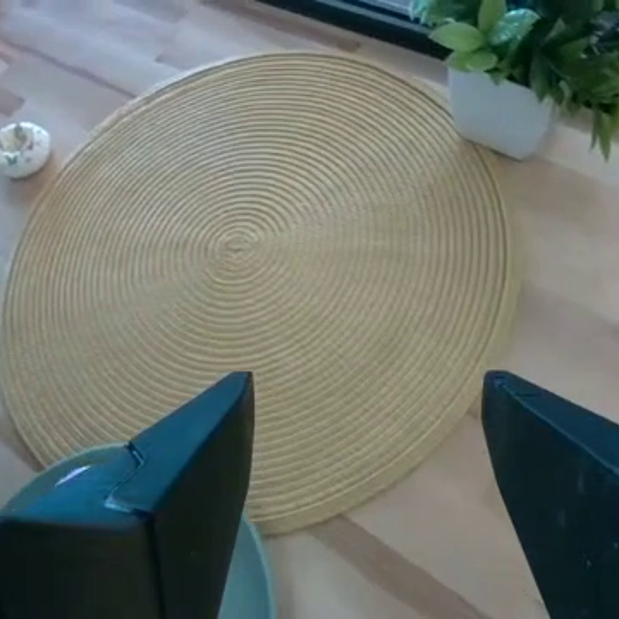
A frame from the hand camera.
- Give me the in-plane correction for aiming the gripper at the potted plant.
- right 10.2 cm, up 7.6 cm
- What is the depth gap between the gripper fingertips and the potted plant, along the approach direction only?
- 21.7 cm
